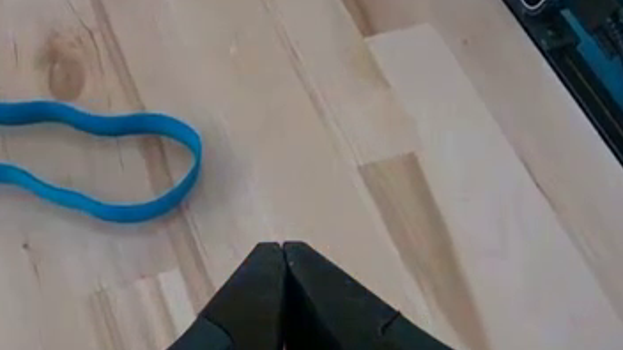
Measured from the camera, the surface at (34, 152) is 24.1 cm away.
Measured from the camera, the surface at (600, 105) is 32.3 cm away.
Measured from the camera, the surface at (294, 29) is 30.5 cm away.
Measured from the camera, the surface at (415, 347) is 6.8 cm away.
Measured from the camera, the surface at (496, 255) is 27.1 cm away.
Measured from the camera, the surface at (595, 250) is 28.4 cm away.
